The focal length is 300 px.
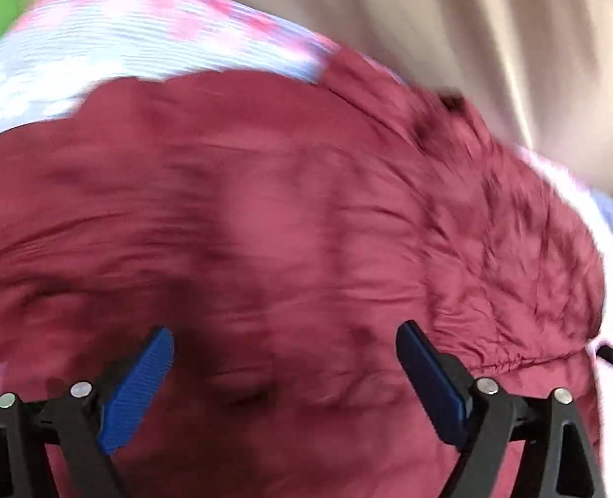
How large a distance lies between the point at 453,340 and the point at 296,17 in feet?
1.16

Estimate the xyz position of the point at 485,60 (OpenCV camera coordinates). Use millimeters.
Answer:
(226, -228, 274)

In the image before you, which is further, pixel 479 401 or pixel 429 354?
pixel 429 354

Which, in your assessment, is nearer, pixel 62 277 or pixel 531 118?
pixel 62 277

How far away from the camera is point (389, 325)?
18.4 centimetres

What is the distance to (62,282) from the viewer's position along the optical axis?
134mm

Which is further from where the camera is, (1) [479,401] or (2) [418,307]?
(2) [418,307]

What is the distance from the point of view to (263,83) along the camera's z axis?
23.4 centimetres

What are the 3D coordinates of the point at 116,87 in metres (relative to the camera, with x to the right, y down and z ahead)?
(-0.150, -0.130, 0.184)

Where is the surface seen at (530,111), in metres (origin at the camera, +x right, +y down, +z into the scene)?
(0.330, -0.194, 0.319)

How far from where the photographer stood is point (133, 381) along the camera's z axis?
7.7cm

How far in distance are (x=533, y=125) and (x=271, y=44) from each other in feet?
1.28

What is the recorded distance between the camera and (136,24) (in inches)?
8.13

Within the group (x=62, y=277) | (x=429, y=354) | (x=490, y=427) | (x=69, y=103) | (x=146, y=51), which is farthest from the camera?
(x=146, y=51)

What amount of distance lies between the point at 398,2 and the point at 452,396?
353 millimetres

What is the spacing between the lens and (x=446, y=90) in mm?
328

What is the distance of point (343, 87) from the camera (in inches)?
10.44

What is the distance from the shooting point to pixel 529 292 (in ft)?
0.78

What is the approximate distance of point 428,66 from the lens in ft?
0.99

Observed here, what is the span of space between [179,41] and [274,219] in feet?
0.70

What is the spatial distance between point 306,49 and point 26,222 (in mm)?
319

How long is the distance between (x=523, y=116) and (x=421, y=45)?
19.4 cm

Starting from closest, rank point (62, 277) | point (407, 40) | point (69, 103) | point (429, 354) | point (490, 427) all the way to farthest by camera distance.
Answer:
point (490, 427), point (429, 354), point (62, 277), point (69, 103), point (407, 40)
